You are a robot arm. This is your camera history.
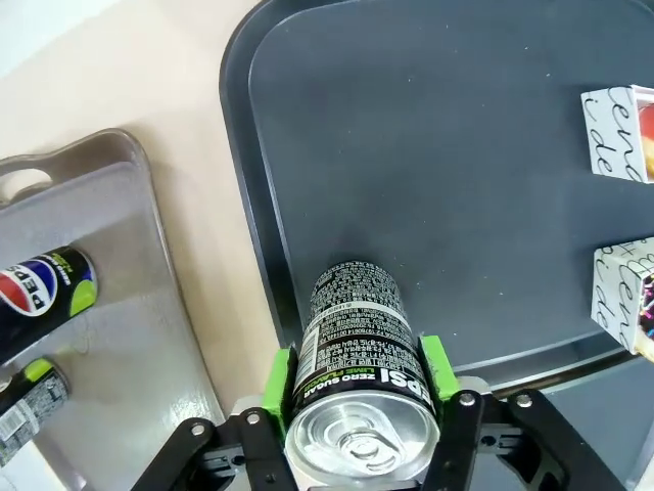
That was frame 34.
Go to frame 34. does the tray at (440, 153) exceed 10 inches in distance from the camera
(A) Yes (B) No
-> B
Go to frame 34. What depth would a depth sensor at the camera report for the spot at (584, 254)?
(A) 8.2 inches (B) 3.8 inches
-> A
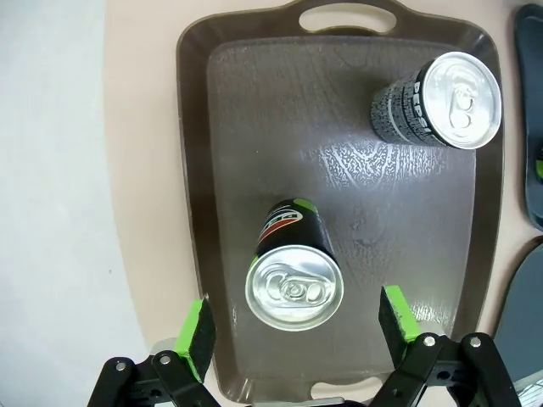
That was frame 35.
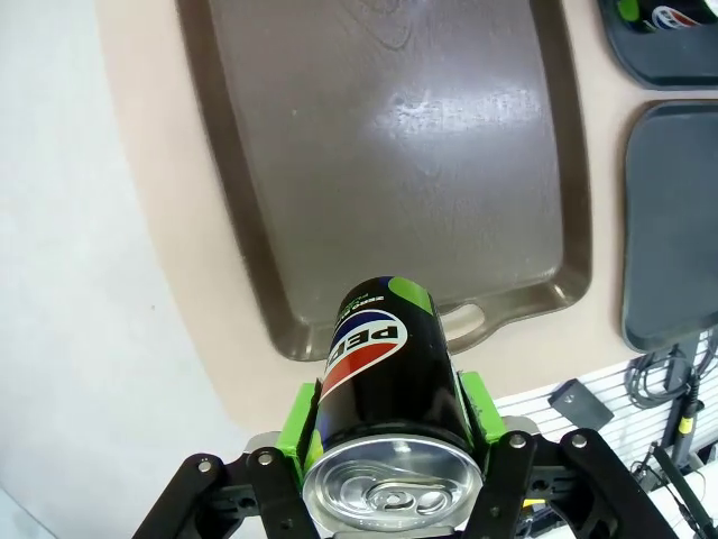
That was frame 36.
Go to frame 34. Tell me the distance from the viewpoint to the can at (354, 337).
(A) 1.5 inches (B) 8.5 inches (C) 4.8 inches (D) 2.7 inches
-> C
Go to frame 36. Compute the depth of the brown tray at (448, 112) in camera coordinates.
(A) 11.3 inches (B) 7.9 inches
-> A
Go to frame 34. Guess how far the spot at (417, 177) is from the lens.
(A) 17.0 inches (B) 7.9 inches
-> B
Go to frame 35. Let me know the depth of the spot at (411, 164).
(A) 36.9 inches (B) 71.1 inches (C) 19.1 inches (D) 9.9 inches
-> D
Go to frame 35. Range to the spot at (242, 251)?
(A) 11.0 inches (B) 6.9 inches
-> A
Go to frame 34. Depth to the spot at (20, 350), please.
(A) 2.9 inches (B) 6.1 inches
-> B
